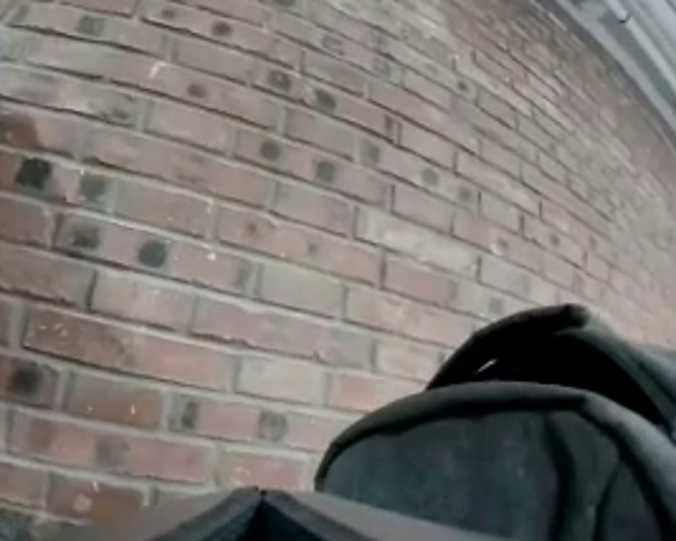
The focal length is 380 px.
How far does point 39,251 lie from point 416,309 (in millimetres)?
509

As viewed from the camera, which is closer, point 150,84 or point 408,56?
point 150,84

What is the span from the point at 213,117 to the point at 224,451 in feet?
1.412

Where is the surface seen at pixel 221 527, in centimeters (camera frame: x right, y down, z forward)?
(-2.5, 6.1, 7.6)

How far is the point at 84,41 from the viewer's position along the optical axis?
40.9 cm

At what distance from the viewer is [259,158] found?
49.8cm

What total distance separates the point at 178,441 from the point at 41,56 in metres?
0.530

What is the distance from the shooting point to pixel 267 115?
1.694ft

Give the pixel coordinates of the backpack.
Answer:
(558, 453)

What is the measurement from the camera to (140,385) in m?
0.375

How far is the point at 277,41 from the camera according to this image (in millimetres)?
552

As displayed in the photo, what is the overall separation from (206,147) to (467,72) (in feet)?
1.922

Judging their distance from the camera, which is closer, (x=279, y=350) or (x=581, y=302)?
(x=279, y=350)

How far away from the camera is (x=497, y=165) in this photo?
2.424 ft

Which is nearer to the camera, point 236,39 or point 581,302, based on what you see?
point 236,39

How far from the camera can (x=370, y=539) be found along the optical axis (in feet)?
0.238

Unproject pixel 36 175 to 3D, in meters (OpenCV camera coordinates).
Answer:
(-0.344, -0.121, 0.356)

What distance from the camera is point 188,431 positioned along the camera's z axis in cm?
39.1
